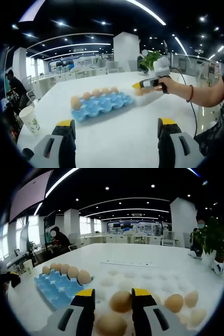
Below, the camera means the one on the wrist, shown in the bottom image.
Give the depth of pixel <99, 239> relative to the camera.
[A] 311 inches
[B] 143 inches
[B] 143 inches
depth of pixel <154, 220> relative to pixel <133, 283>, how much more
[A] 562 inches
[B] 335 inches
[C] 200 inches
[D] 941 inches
[C] 200 inches
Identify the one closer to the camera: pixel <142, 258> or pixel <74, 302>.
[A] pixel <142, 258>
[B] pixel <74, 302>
[B] pixel <74, 302>
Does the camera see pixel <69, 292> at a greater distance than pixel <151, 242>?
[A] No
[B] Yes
[A] No
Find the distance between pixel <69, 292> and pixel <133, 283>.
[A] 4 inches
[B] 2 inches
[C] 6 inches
[C] 6 inches
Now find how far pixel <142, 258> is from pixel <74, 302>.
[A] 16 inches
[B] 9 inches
[A] 16 inches
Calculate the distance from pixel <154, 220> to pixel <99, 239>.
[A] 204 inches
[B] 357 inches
[A] 204 inches
